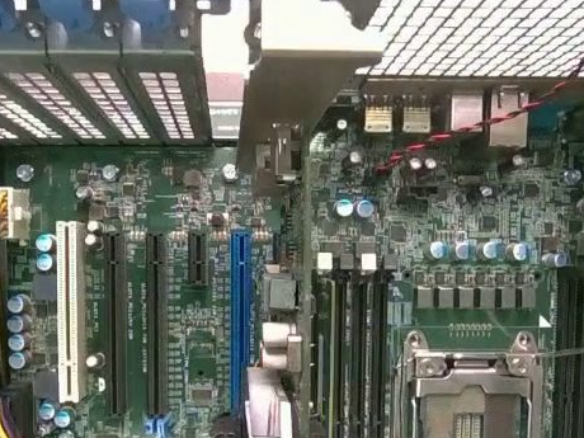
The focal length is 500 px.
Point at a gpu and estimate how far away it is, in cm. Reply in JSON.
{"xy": [269, 422], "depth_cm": 12.8}
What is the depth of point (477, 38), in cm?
17.0
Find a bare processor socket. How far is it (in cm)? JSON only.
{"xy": [469, 427], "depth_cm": 24.7}
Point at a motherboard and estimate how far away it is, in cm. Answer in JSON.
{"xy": [189, 203], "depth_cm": 24.3}
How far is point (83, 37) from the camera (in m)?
0.134
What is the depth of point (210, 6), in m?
0.134
